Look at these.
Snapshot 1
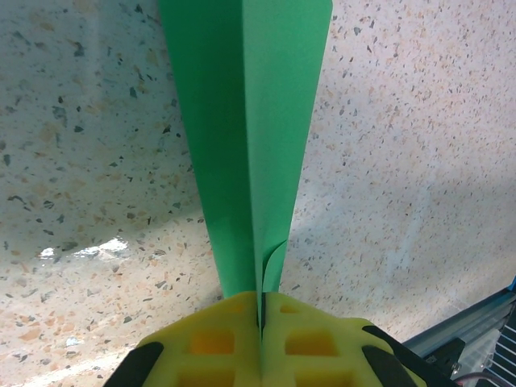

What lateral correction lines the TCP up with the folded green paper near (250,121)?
I'd say 0.4 cm to the left.

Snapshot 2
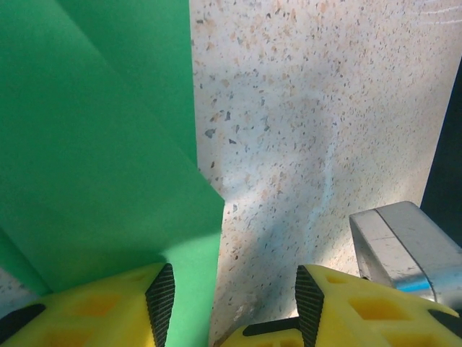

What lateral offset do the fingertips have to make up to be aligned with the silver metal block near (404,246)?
That's 5.3 cm to the right.

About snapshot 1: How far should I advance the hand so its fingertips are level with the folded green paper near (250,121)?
Roughly 4.2 cm.

